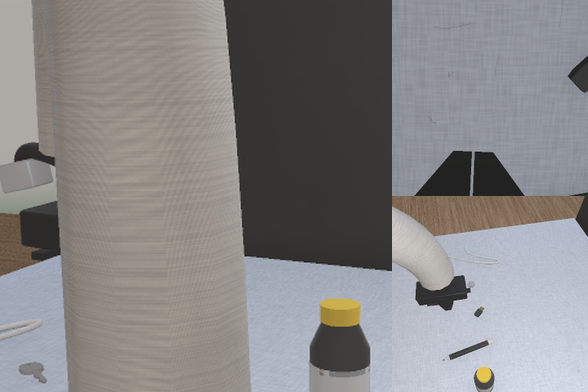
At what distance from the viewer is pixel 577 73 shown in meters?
0.190

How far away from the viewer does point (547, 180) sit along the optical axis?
224mm

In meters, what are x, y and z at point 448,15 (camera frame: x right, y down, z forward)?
(-0.028, -0.055, 0.183)

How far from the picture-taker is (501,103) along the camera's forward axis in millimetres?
203

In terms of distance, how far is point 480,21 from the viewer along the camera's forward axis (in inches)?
7.29

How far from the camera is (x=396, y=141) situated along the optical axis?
0.208 metres

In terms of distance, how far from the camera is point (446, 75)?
0.195 metres

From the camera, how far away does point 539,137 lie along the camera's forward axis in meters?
0.213

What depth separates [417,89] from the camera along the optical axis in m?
0.197

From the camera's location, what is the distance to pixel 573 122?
21.0 centimetres
